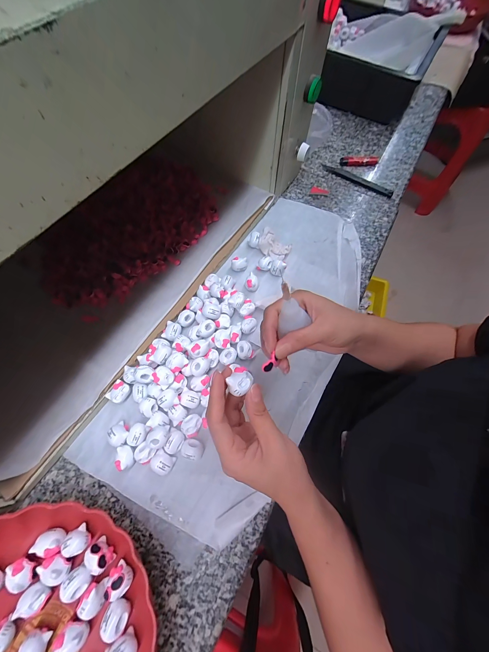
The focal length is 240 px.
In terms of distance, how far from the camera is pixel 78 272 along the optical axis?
36.1 cm

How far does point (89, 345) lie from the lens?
0.322 m

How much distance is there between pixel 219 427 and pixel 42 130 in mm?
209

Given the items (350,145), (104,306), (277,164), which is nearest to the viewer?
(104,306)

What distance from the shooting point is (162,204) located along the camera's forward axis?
41.2 cm

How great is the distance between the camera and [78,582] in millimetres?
229

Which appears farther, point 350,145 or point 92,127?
point 350,145

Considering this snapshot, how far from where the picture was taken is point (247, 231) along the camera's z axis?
416 millimetres

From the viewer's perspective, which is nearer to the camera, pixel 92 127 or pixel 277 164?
pixel 92 127

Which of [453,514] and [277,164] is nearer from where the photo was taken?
[453,514]

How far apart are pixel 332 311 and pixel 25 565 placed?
395 millimetres

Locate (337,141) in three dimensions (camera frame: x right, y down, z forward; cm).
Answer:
(22.9, -45.8, 59.2)

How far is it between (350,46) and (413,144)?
0.660 m

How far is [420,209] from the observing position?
209.4 centimetres

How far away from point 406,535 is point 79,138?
362mm

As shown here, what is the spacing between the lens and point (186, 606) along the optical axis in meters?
0.238

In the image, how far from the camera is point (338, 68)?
0.537 metres

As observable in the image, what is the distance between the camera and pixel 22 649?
213 millimetres

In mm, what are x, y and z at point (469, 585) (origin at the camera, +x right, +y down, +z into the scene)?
(145, 167, 154)

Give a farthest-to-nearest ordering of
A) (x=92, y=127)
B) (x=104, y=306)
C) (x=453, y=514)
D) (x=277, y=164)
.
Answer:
(x=277, y=164)
(x=104, y=306)
(x=453, y=514)
(x=92, y=127)

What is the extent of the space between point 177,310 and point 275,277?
0.164m

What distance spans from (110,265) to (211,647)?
45.1 cm

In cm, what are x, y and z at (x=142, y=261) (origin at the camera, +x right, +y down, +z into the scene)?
(-15.6, -9.9, 36.6)
